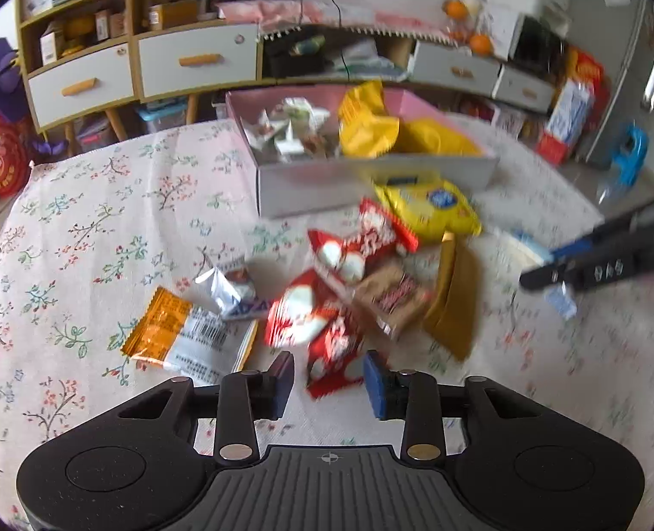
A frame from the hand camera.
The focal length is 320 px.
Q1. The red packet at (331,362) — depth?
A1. 146mm

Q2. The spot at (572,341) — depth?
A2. 189mm

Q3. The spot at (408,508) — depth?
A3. 42mm

